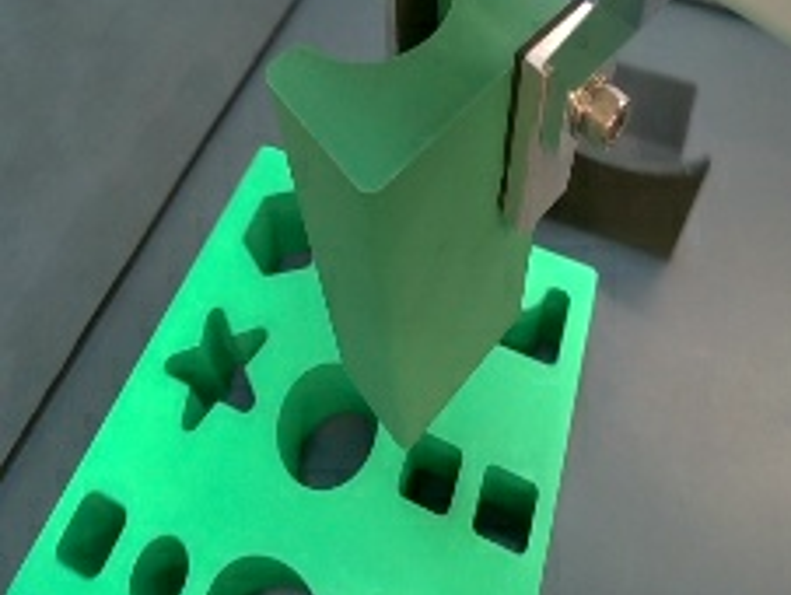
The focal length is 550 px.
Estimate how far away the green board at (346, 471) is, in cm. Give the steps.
Real size ≈ 23.0 cm
Edge pixels: (122, 388), (548, 547)
Size in the image = √((548 - 122)² + (547 - 388)²) = 455 px
Distance = focal length · real size / size in the image = 550 · 23.0 / 455 = 27.8 cm
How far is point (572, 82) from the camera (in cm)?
11.0
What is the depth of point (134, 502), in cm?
26.7
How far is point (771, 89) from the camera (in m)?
0.461
